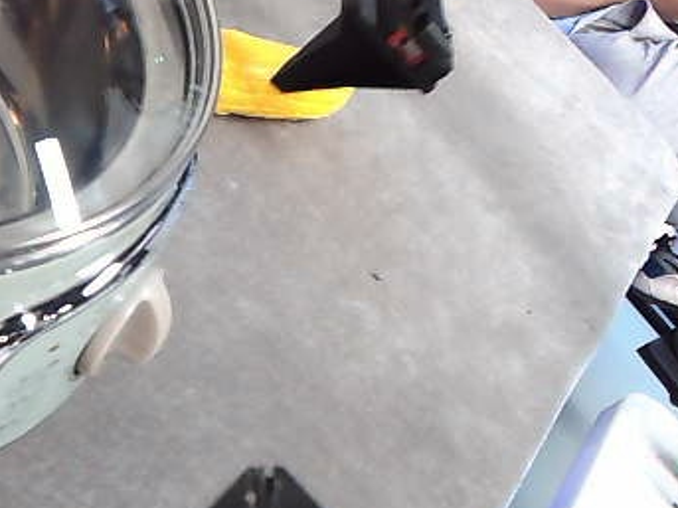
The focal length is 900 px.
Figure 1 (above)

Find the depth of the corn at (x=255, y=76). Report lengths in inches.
19.4 inches
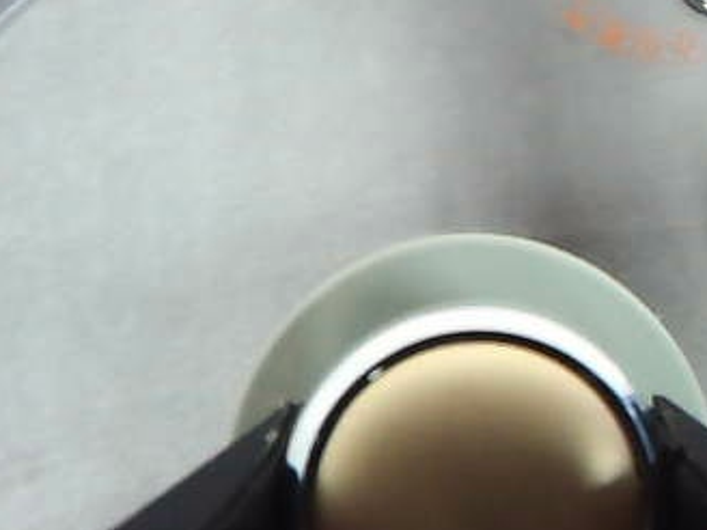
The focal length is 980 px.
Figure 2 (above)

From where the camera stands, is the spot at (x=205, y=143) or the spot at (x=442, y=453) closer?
the spot at (x=442, y=453)
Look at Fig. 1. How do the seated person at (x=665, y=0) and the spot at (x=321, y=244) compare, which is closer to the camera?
the spot at (x=321, y=244)
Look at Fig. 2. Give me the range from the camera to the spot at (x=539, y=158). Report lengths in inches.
18.0 inches
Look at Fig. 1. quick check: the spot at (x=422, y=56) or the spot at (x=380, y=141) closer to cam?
the spot at (x=422, y=56)
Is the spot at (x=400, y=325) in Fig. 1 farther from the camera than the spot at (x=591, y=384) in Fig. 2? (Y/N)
Y
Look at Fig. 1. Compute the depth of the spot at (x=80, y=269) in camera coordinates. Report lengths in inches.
8.3 inches
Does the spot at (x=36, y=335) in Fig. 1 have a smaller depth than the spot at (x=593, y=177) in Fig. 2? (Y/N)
Y
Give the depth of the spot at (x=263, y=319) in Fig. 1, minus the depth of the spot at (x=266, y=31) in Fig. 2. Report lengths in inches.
-3.1 inches
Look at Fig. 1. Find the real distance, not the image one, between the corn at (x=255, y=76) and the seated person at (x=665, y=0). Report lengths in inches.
46.4 inches
